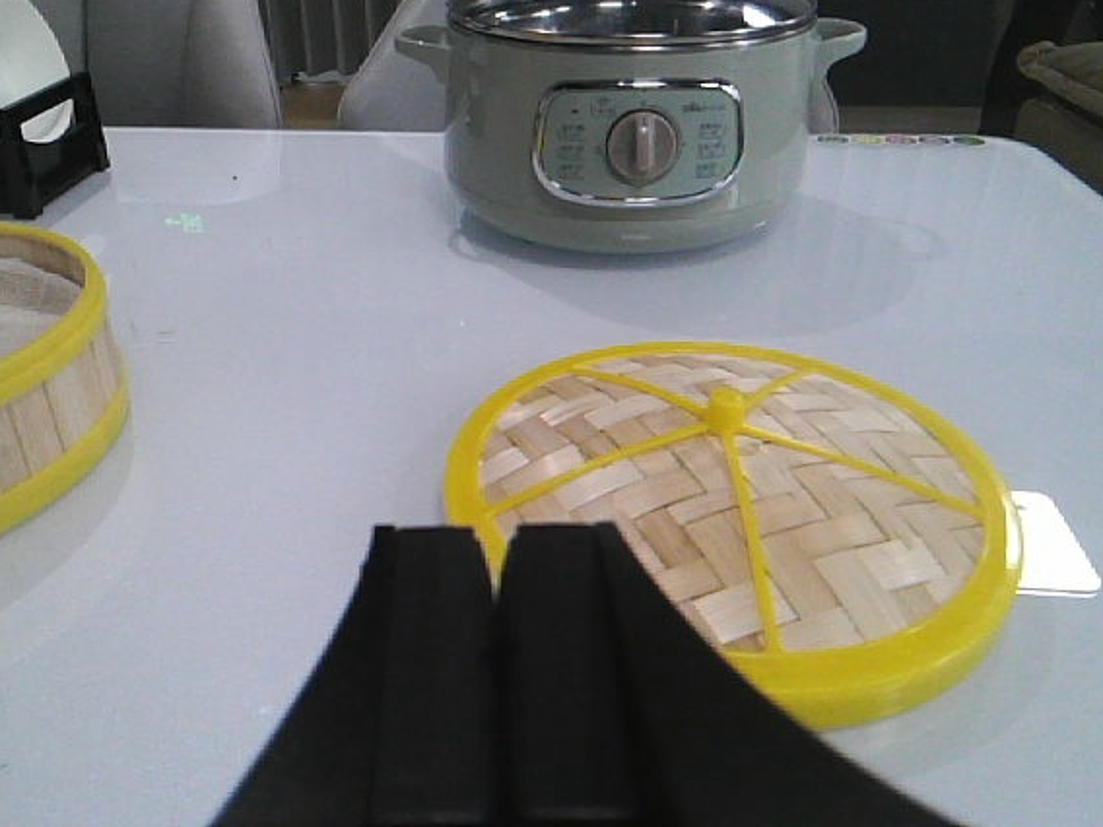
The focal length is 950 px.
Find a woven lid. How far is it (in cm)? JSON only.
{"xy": [822, 525], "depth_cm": 33.5}
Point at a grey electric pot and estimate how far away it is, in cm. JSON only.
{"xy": [628, 88], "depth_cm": 53.3}
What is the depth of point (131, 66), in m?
1.002
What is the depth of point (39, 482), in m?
0.395
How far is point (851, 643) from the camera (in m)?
0.302
